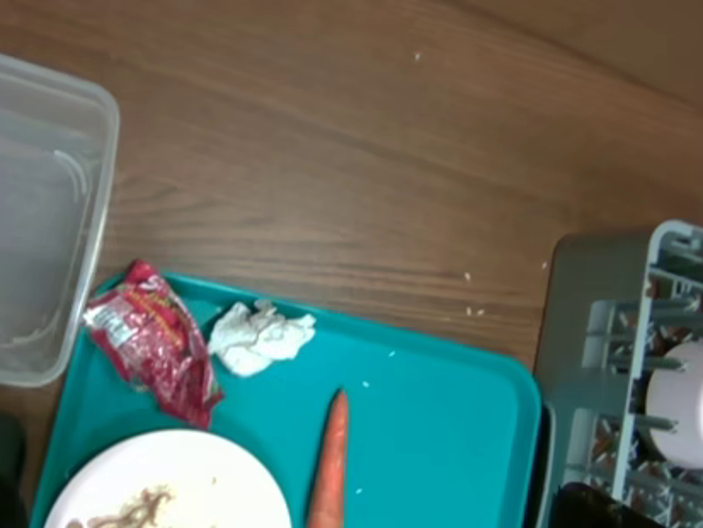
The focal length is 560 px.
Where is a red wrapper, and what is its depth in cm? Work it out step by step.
Location: (143, 331)
Edge pixels: (114, 290), (211, 416)
Size in pixels = √((211 − 114)² + (416 − 290)²) = 159 px
Real size ≈ 12.0 cm
Depth = focal length × real size ÷ size in pixels = 560 × 12.0 ÷ 159 = 42.3 cm
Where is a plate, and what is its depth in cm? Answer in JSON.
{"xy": [189, 465], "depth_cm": 42.7}
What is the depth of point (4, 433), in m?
0.396
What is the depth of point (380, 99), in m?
0.501
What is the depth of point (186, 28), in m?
0.455
